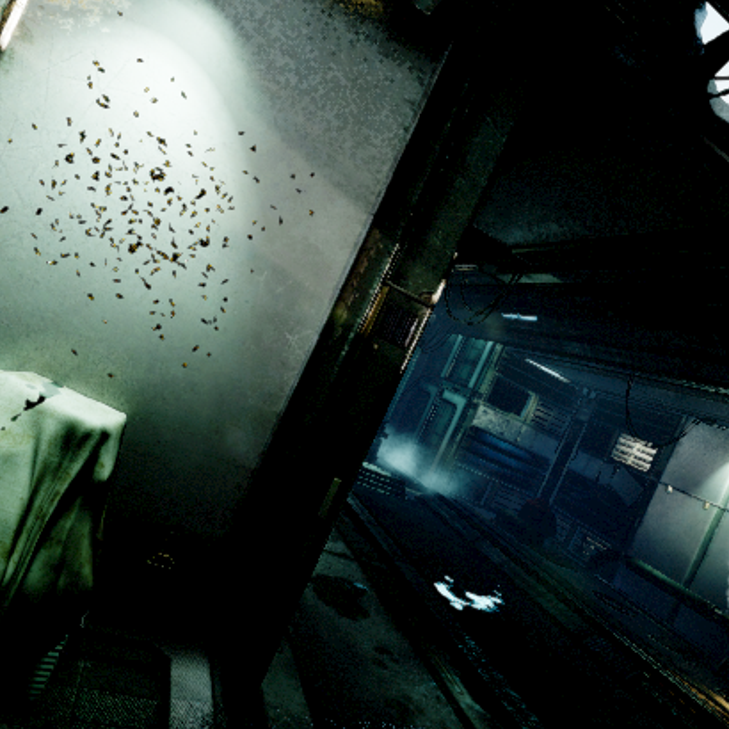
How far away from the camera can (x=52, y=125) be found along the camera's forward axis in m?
2.30

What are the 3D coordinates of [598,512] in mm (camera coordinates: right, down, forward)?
(6084, 3860, 14475)

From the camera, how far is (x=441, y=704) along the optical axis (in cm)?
462

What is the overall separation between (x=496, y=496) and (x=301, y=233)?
14604mm

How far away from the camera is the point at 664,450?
13.4 m

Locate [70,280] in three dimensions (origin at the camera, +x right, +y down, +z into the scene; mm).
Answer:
(-1207, -346, 2396)

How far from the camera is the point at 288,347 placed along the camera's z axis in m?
2.71

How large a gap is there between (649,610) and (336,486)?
12.2 m

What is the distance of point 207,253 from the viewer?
2540 millimetres

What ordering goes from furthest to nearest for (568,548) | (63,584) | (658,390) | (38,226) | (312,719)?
1. (568,548)
2. (658,390)
3. (312,719)
4. (38,226)
5. (63,584)

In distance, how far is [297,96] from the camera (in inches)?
101

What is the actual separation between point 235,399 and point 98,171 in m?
1.09

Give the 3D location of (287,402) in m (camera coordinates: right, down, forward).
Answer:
(-0.37, 0.19, 2.74)

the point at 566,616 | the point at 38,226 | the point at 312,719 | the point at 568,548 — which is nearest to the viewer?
the point at 38,226

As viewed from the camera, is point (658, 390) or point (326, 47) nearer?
point (326, 47)

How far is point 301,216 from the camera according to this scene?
2.64 meters

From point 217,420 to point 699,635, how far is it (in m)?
12.2

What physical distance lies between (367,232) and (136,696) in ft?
7.15

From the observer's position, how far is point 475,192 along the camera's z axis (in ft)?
9.47

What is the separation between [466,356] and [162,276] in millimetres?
14625

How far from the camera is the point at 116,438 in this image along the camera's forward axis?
196 centimetres

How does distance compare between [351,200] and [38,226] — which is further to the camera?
[351,200]

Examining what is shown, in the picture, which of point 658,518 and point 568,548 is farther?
point 568,548
